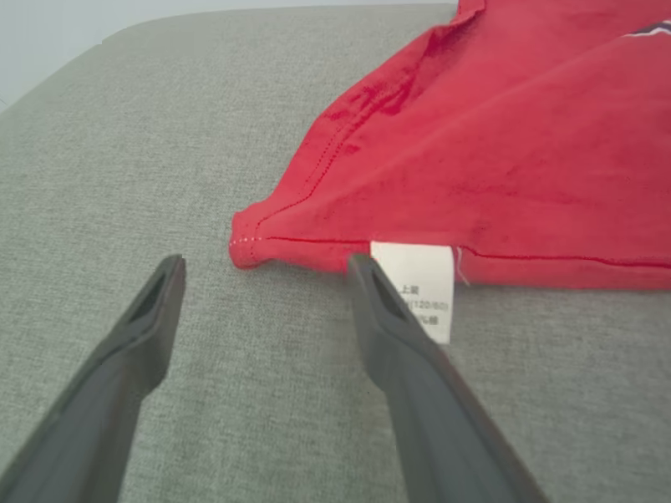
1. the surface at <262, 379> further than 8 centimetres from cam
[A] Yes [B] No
A
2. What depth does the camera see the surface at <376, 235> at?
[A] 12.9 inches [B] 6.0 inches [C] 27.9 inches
B
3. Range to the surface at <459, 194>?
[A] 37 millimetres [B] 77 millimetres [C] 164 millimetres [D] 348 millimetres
C
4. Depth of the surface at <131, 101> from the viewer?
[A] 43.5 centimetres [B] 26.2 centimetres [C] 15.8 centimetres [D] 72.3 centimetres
B
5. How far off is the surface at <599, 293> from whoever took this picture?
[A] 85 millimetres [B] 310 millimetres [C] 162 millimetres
C
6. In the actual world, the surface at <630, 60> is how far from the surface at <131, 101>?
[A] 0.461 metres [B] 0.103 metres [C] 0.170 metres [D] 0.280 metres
D
